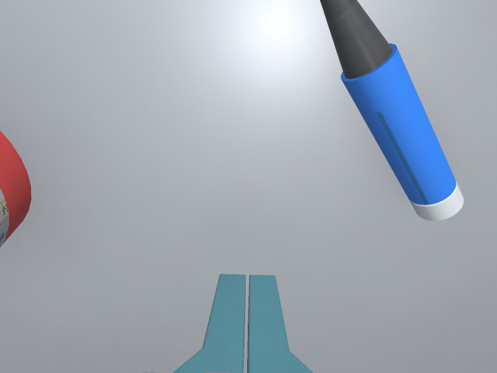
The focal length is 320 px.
Q: Where does the marker sit laterally compared with the fingertips in cm? Round it.
A: 4cm to the right
Q: Figure out whether the surface at (486,201) lies left or right of the hand.
A: Right
Q: how far is the surface at (378,350) in front of gripper along the direction its pointing
Measure in cm. Round it.
A: 5cm
Q: Hey, is the surface at (54,354) within 33cm of your fingertips right now? Yes or no?
A: Yes
Q: Give the horizontal offset in the image from the fingertips to the surface at (378,350). Measure in cm. Round it.
A: 8cm to the right
